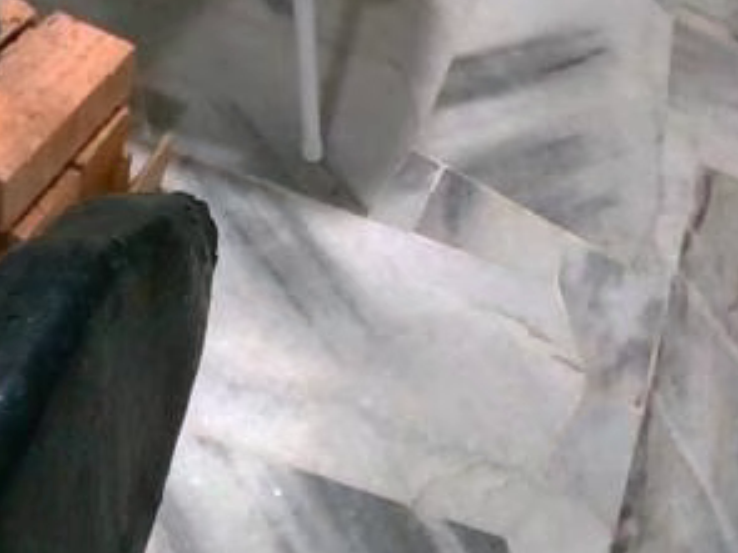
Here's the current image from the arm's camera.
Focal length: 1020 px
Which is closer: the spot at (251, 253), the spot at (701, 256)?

Looking at the spot at (251, 253) and the spot at (701, 256), what sits nearer the lens is the spot at (251, 253).

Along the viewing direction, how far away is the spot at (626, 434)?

The spot at (626, 434) is at a depth of 42.1 inches.

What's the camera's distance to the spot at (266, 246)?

The distance from the camera to the spot at (266, 246) is 43.5 inches.

